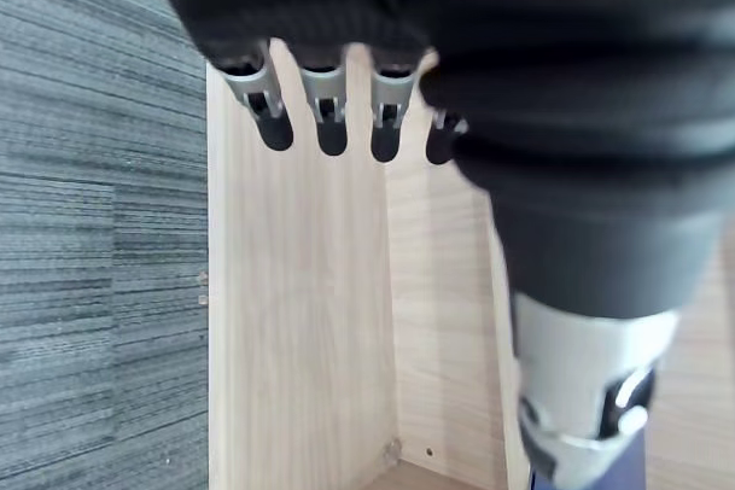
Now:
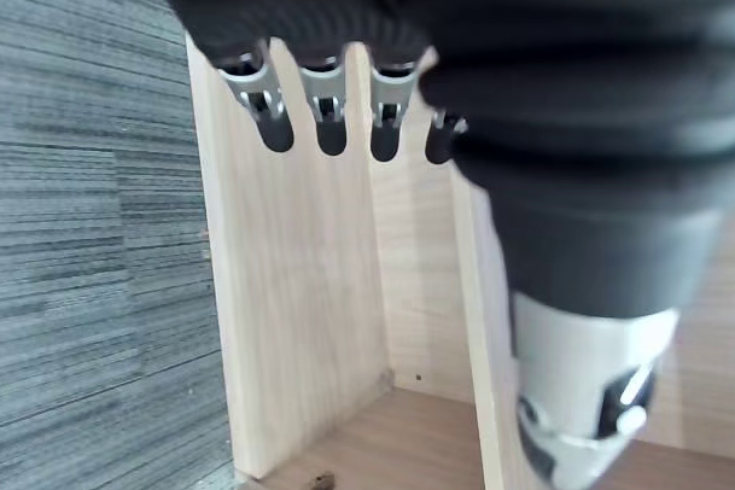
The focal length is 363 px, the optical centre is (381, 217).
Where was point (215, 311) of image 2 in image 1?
[206, 366]
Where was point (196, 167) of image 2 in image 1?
[203, 204]
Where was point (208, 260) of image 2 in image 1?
[204, 306]
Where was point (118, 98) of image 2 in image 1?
[126, 130]
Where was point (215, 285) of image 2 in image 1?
[209, 334]
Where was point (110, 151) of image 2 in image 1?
[110, 185]
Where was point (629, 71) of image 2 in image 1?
on the gripper
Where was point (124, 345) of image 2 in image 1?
[97, 404]
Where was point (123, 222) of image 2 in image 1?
[114, 263]
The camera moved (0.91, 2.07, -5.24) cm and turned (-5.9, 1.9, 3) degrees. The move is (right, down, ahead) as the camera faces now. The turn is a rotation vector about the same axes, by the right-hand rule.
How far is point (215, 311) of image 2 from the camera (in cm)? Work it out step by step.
In image 1: (206, 366)
Lens distortion: small
Corrected for the turn = (206, 366) rotated by (5.9, -1.9, -3) degrees = (205, 335)
Parallax in y = 335 - 311 = 24 px
Pixels from centre = 335 - 217 = 118 px
Depth = (focal length · move down - pixels from centre · move ahead) / parallax = (363 · 2.07 - 118 · (-5.24)) / 24 = (751.41 - (-618.32)) / 24 = 1369.73 / 24 = 57.1 cm
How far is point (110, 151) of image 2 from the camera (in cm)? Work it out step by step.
In image 1: (110, 185)
Lens distortion: small
Corrected for the turn = (110, 185) rotated by (5.9, -1.9, -3) degrees = (85, 161)
Parallax in x = 85 - 110 = -25 px
Pixels from centre = 85 - 381 = -296 px
Depth = (focal length · move right - pixels from centre · move ahead) / parallax = (363 · 0.91 - (-296) · (-5.24)) / (-25) = (330.33 - 1551.04) / (-25) = -1220.71 / (-25) = 48.8 cm
